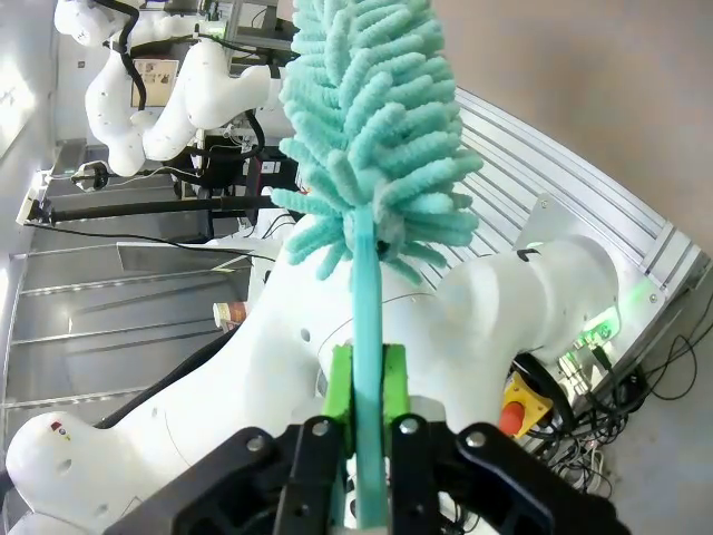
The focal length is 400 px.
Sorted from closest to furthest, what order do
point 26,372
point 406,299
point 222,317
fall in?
point 406,299, point 222,317, point 26,372

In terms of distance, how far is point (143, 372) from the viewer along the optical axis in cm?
287.1

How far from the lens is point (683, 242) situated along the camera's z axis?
1.205 feet

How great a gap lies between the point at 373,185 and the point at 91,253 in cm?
432.4

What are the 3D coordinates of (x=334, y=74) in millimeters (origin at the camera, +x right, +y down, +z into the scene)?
(-9, -86, 157)

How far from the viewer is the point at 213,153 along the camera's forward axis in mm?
2584

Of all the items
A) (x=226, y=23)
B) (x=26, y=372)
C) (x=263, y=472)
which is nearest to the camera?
(x=263, y=472)

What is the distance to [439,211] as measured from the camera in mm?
159

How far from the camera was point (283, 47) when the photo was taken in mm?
2123

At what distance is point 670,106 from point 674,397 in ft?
3.646

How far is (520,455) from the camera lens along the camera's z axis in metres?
0.085

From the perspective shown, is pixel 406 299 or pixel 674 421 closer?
pixel 406 299

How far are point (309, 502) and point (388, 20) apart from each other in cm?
18.1

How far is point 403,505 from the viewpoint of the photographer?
0.075 meters

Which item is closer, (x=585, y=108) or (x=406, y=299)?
(x=406, y=299)

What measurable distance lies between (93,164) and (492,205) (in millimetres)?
2353

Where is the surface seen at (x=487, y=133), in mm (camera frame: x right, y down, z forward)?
(216, -234, 613)

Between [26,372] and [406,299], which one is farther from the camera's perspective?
[26,372]

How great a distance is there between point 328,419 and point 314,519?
35 mm

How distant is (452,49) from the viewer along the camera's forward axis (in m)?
0.474

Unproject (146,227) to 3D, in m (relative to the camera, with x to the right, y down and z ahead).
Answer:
(-2.359, -0.527, 4.058)

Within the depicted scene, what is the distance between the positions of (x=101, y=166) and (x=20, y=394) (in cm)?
182.6

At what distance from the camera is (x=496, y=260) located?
360 millimetres
